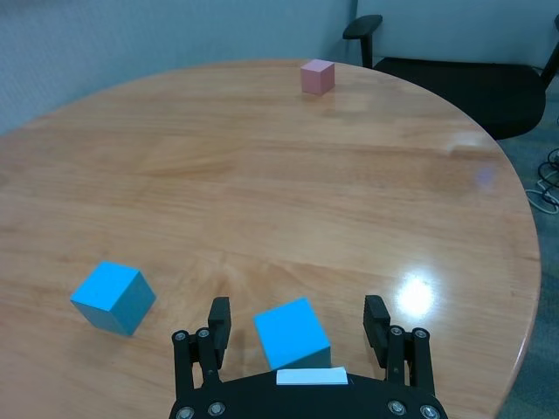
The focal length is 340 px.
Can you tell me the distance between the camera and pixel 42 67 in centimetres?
47.2

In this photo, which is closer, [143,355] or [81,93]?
[143,355]

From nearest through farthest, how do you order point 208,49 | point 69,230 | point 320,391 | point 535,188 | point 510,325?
point 320,391
point 510,325
point 69,230
point 208,49
point 535,188

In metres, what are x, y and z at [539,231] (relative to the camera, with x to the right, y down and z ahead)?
(0.896, 0.064, 1.153)

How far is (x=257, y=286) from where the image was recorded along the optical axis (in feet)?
0.74

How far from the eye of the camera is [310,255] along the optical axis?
240 mm

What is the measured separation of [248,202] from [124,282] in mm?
120

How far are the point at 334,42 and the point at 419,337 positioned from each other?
1.27 m

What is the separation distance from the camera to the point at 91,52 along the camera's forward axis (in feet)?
1.71

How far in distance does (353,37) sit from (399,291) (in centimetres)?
107.9

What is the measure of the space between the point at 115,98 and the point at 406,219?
445 millimetres

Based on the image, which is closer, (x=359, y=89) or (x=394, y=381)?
(x=394, y=381)

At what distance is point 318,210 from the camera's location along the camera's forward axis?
272 millimetres

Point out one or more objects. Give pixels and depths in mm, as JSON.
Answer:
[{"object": "black office chair", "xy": [453, 78], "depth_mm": 1112}, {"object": "pale pink block", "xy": [317, 77], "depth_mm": 406}]

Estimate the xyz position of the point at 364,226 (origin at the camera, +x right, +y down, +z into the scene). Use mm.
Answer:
(66, 10, 253)

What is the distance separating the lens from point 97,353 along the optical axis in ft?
0.67

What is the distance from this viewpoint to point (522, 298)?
197 millimetres

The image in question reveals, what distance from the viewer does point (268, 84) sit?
0.46 metres
